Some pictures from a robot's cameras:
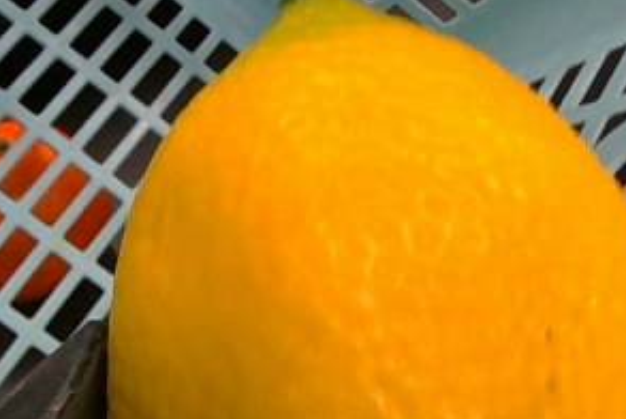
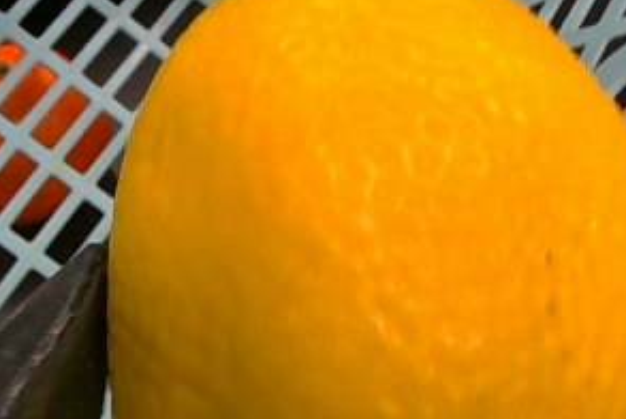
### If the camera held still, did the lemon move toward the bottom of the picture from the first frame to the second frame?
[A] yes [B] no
[B]

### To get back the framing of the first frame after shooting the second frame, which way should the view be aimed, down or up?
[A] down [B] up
[B]

